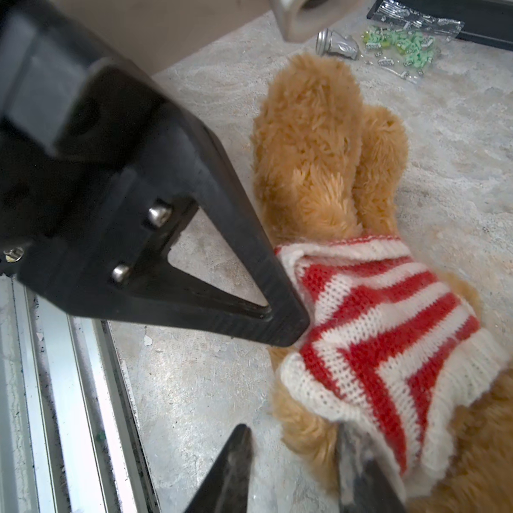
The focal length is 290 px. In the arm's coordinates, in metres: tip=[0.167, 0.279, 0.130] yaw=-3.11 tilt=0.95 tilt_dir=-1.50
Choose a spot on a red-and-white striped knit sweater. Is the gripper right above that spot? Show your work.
Red-and-white striped knit sweater: at (399, 357)
Spot straight below the gripper: (284, 441)
Error right in the image ≈ 0.040 m
Error up in the image ≈ 0.024 m
Image right, in the arm's axes = (cos(yaw), sin(yaw)) = (cos(-3.11), sin(-3.11)) = (-1.000, -0.032)
Image up, in the arm's axes = (-sin(yaw), cos(yaw)) = (0.032, -1.000)
Move = error right × image right + error up × image up = 0.040 × (-1.000, -0.032) + 0.024 × (0.032, -1.000) = (-0.039, -0.025) m
New position = tip + move = (0.167, 0.279) + (-0.039, -0.025) = (0.128, 0.254) m
Length of the move = √((-0.039)² + (-0.025)²) = 0.046 m
Lined up (within 0.02 m)? 0.046 ≥ 0.02, so no
